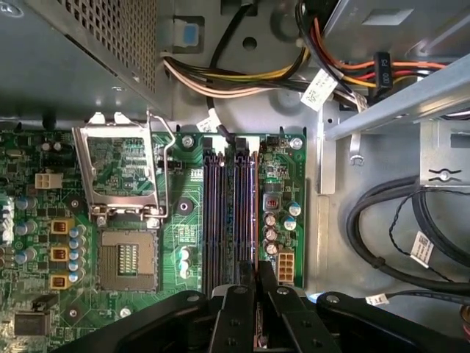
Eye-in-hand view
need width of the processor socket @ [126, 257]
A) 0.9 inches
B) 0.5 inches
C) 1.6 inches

C)

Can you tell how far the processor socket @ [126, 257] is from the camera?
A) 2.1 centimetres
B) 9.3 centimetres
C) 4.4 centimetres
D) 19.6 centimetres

D)

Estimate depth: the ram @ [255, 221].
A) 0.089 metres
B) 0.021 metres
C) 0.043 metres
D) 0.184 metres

D)

